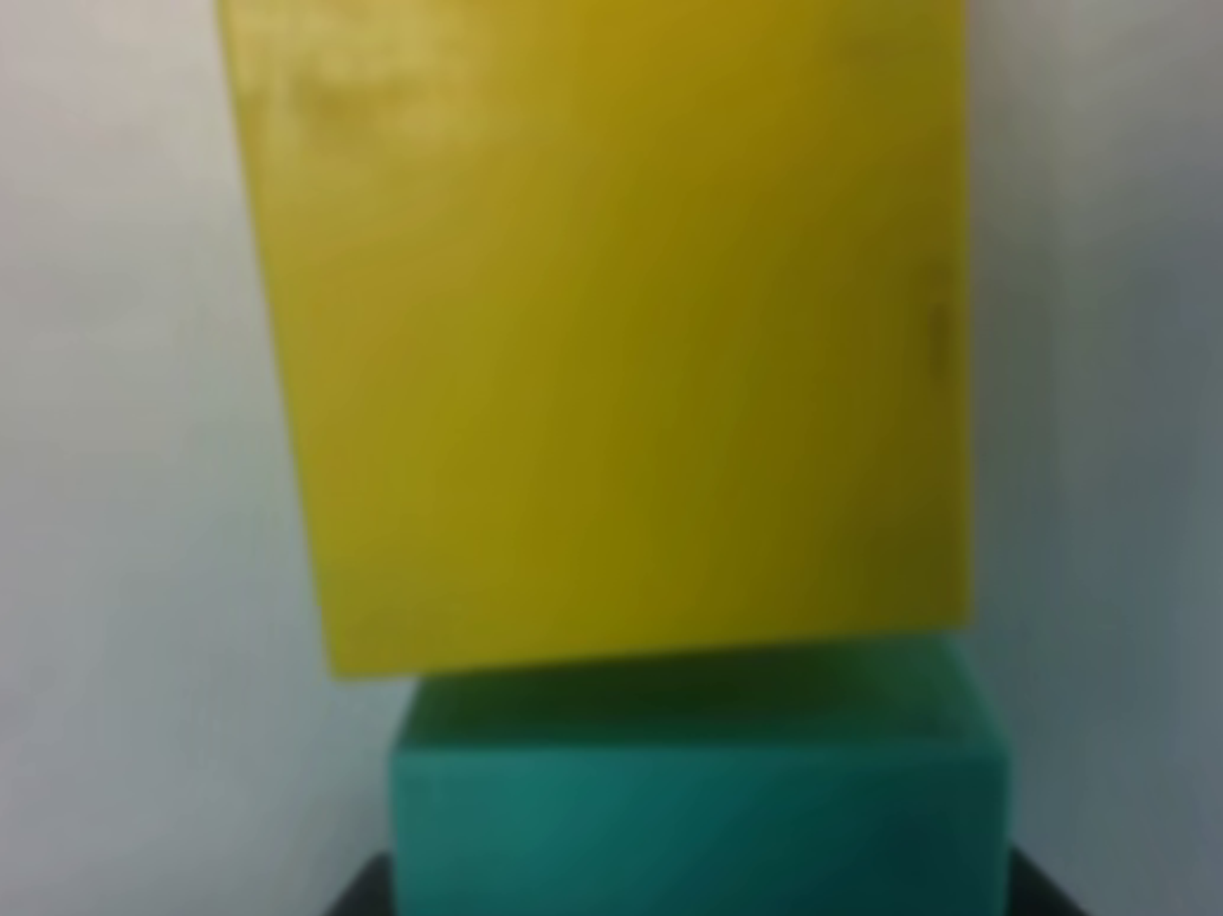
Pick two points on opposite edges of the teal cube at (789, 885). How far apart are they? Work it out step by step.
True size ≈ 4.6 cm
Edge pixels: (393, 885), (1006, 885)
Size in pixels = 1006 - 393 = 613 px
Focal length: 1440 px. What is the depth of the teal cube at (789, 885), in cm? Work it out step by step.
Depth = focal length * true size / size in pixels = 1440 * 4.6 / 613 = 10.8 cm
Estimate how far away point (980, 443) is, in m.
0.131
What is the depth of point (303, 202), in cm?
9.1
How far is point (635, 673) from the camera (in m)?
0.114
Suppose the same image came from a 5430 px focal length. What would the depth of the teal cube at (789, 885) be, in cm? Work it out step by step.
Depth = focal length * true size / size in pixels = 5430 * 4.6 / 613 = 40.7 cm
